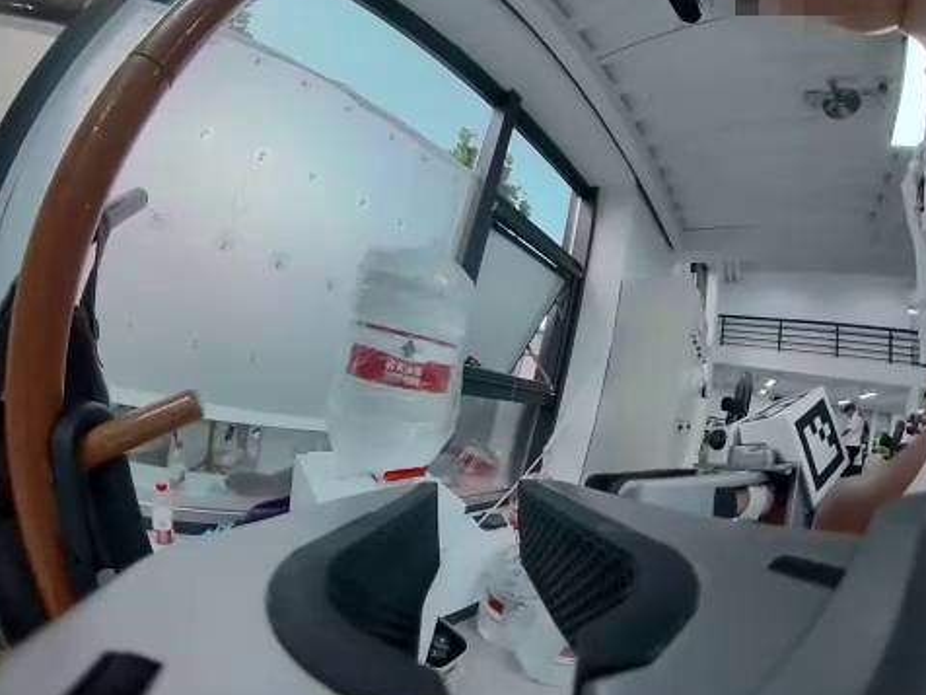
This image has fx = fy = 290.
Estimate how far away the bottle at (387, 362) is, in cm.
54.7
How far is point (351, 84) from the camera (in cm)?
87.2
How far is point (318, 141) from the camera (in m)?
0.837
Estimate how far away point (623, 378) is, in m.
1.486
